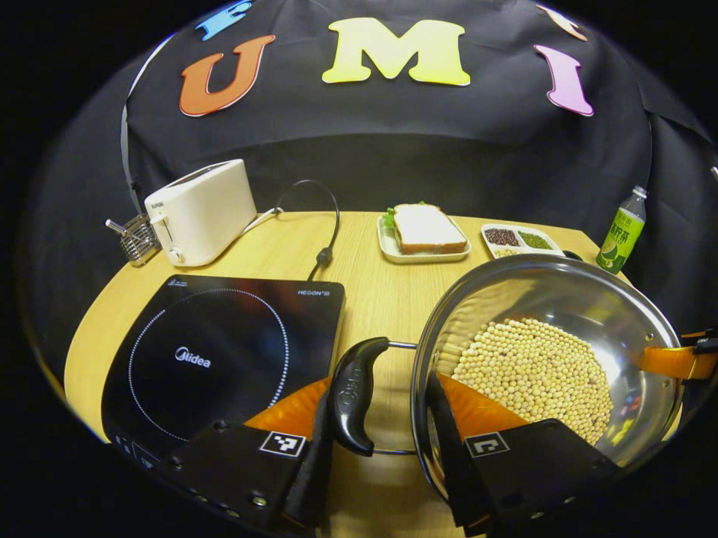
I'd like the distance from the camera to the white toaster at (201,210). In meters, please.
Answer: 0.321 m
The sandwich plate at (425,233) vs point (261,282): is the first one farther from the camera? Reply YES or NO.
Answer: YES
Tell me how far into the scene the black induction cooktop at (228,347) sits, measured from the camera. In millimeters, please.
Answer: 184 mm
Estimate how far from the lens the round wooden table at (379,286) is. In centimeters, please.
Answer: 31.0 cm
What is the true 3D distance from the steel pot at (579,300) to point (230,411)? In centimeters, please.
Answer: 34.8 cm
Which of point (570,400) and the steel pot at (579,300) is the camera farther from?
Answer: The steel pot at (579,300)
